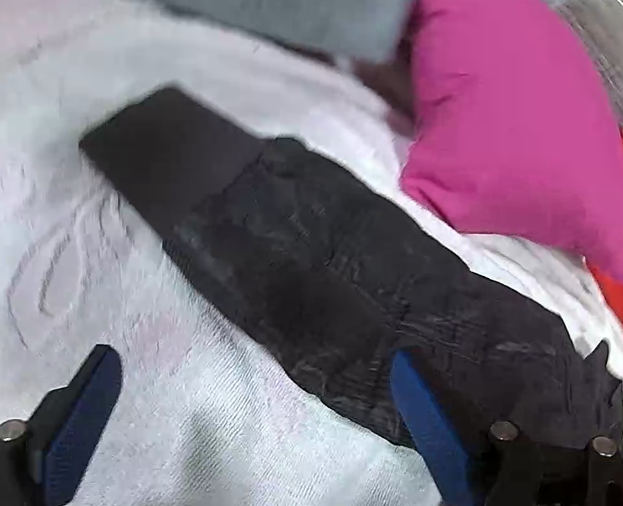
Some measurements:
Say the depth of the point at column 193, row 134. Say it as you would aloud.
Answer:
twenty-one centimetres
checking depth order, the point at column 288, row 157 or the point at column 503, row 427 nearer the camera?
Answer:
the point at column 503, row 427
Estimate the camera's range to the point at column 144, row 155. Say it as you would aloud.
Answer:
nineteen centimetres
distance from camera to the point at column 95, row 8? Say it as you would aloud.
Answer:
twenty-four centimetres
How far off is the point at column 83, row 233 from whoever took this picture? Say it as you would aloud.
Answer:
sixteen centimetres
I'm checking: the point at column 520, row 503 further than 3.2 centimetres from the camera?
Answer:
yes
